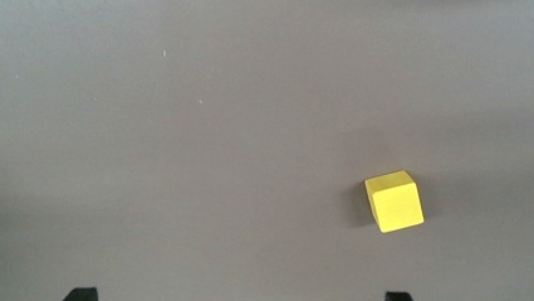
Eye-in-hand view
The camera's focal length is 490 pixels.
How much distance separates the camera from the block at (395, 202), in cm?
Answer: 53.7 cm.
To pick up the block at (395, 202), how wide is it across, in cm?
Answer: 5.6 cm.
